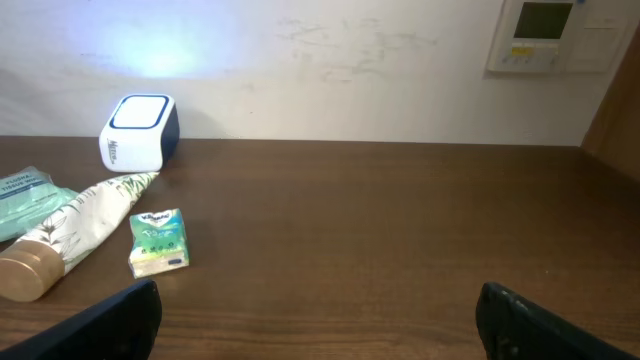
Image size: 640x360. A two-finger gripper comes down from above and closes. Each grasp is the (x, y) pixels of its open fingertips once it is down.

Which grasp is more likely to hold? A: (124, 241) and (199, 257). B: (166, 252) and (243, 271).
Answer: A

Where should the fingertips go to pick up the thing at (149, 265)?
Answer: [[123, 251], [198, 240]]

